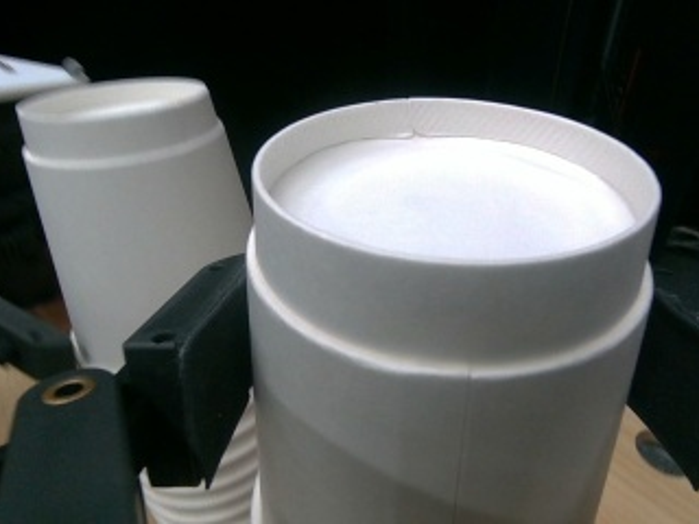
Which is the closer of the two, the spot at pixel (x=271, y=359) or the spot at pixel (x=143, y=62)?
the spot at pixel (x=271, y=359)

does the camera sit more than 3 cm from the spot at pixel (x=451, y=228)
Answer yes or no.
yes

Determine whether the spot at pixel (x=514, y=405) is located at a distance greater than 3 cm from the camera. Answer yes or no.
yes

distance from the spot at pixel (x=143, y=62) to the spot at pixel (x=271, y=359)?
126.3 cm

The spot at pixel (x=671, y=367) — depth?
7.6 cm

